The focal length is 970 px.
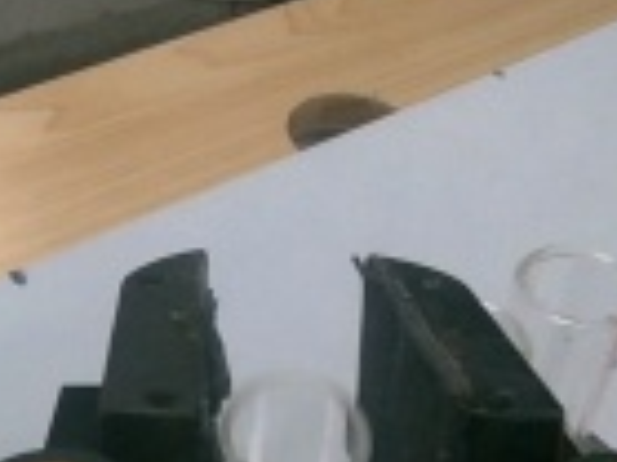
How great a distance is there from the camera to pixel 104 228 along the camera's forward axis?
0.310 m

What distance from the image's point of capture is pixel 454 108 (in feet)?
1.157

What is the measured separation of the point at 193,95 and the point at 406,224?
113 mm

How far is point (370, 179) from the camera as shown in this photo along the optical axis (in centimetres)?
31.6

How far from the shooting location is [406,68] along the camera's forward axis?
40.6cm

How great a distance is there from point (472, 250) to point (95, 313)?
115 mm

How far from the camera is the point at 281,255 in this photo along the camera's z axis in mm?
283

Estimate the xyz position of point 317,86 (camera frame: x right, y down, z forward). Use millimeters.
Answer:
(2, -56, 388)

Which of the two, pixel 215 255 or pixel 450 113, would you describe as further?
pixel 450 113

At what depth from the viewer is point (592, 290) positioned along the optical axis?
105 mm

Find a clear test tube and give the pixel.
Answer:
(290, 459)

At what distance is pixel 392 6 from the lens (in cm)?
44.3

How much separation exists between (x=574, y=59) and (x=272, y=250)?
0.548ft

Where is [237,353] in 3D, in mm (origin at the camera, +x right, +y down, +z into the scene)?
(-19, 32, 252)

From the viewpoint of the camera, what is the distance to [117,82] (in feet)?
1.217

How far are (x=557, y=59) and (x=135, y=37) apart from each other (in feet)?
4.374
